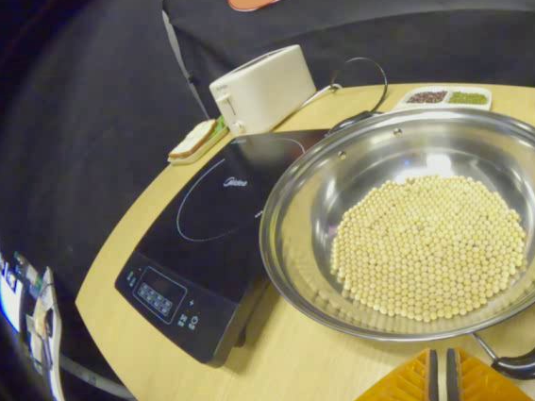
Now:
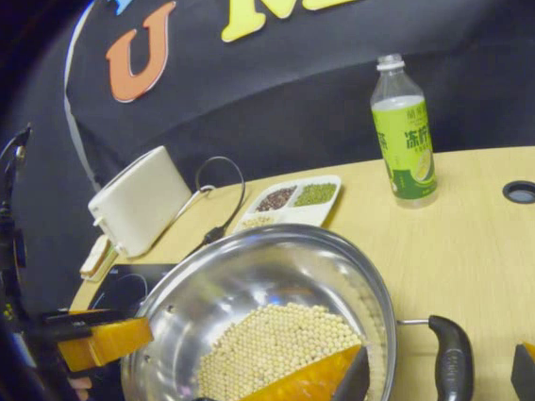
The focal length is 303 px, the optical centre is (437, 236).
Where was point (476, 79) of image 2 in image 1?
out of view
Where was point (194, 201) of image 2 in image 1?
[321, 96]
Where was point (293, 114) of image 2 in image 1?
[435, 38]
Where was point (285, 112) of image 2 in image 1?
[427, 36]
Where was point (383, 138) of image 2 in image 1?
out of view
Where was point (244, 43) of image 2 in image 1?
out of view
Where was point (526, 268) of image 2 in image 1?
out of view
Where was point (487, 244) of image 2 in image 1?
out of view
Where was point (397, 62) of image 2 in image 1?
out of view
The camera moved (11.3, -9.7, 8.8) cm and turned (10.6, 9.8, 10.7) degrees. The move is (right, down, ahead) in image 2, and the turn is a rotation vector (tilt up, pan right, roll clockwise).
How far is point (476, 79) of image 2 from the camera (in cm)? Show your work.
Same point in image 1: out of view, so can't triangulate
Depth by eye ≈ 52.6 cm
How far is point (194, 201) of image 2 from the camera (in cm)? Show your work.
Same point in image 1: (321, 96)
Lens distortion: too large to triangulate
Depth by eye ≈ 51.8 cm
